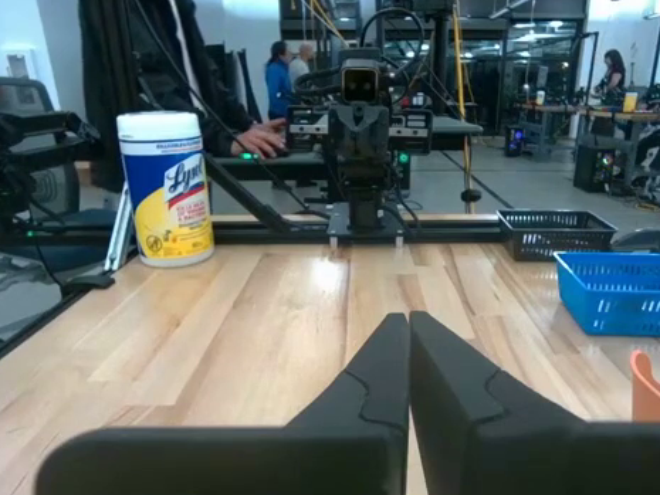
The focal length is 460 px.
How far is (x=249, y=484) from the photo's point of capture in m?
0.036

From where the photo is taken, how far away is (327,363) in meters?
0.435

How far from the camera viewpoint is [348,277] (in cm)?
63.3

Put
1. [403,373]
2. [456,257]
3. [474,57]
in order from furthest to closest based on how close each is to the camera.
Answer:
[474,57] > [456,257] > [403,373]

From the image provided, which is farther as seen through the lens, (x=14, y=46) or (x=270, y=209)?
(x=14, y=46)

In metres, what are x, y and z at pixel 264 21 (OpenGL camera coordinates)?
(-0.774, 2.724, -5.625)

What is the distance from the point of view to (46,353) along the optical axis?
0.471 m

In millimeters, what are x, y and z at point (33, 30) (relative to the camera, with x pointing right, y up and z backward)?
(-2877, 2118, -4697)

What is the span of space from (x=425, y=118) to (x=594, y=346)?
330 mm

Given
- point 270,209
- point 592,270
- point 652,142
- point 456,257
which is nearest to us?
point 592,270

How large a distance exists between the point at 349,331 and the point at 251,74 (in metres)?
5.876

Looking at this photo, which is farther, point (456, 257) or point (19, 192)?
point (19, 192)

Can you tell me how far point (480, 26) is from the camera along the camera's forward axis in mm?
5131

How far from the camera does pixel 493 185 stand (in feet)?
16.321

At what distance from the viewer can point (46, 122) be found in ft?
2.757

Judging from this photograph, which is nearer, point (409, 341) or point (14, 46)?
point (409, 341)

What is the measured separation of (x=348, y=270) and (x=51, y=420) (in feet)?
1.272

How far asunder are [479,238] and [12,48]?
546.9 centimetres

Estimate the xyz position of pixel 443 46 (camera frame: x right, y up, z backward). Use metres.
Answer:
(0.388, 0.684, -1.534)

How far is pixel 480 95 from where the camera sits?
5497 mm

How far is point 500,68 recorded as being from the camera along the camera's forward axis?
17.270ft

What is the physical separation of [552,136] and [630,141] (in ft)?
4.564

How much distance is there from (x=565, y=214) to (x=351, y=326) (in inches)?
18.25
